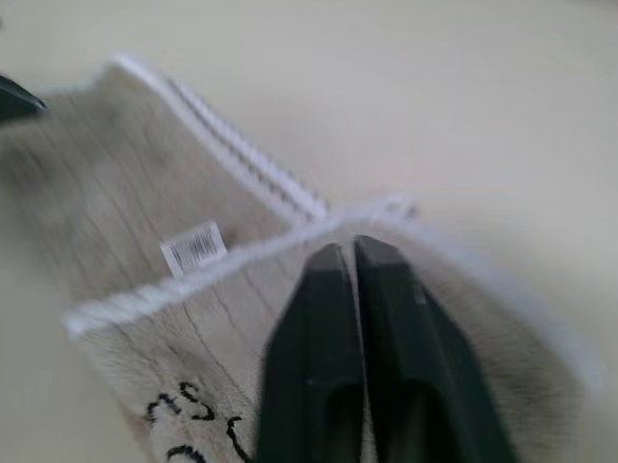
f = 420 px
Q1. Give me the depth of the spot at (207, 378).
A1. It's about 0.11 m away.

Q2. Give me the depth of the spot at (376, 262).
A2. It's about 0.08 m away.

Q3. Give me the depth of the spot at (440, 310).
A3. It's about 0.07 m away.

